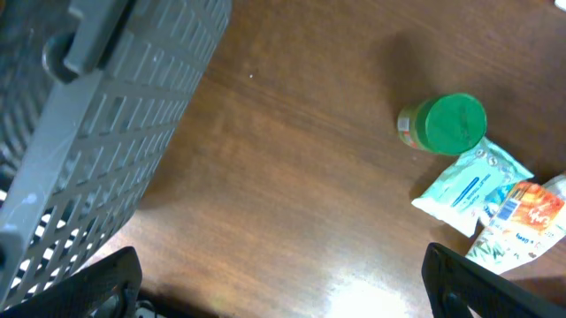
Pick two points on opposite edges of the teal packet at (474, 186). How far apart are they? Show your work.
Real size ≈ 11.6 cm
Edges: (441, 219), (508, 154)
Size in pixels = √((508 − 441)² + (219 − 154)²) = 93 px
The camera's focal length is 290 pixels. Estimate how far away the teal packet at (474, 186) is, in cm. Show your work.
Distance from the camera = focal length × real size / size in pixels = 290 × 11.6 / 93 = 36.2 cm
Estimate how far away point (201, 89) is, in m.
0.379
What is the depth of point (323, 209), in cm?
40.2
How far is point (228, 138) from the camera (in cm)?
38.8
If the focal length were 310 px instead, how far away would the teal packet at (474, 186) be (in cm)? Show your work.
Distance from the camera = focal length × real size / size in pixels = 310 × 11.6 / 93 = 38.7 cm
